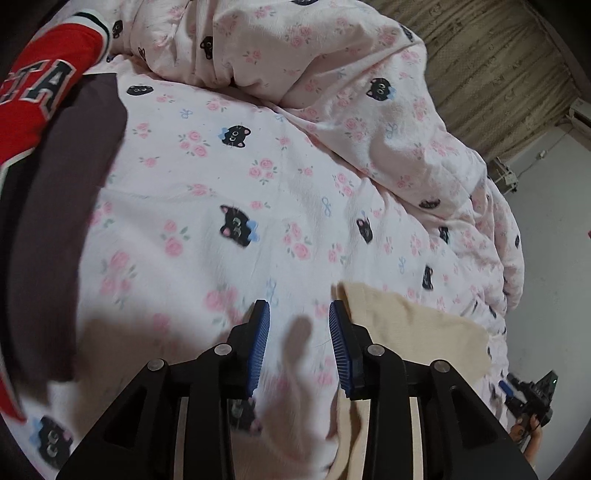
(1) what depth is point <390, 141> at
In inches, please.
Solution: 8.3 inches
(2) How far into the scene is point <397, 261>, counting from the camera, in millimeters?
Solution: 239 millimeters
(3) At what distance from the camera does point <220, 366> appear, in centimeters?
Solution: 6.8 centimeters
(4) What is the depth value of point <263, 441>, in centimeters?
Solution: 8.8 centimeters
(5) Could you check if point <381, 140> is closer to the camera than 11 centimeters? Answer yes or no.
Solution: No
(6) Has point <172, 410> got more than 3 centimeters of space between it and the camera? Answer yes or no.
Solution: Yes
